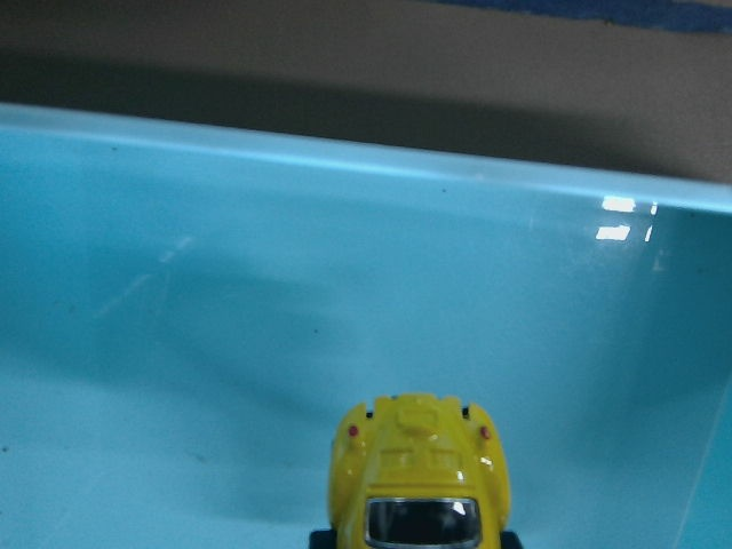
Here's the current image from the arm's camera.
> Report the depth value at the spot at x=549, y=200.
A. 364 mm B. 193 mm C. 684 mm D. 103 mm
B.
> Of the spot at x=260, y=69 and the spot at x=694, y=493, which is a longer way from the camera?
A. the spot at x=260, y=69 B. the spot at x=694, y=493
B.
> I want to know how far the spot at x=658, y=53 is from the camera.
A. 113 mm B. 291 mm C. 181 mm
C.
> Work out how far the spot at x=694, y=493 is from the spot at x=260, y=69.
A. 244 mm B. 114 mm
A.
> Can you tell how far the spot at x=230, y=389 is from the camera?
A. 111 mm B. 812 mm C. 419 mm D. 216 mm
D.
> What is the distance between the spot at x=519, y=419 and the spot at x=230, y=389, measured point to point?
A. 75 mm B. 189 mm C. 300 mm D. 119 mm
D.
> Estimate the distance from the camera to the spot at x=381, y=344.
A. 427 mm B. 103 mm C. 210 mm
C.
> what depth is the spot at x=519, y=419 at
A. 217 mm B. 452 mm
A.
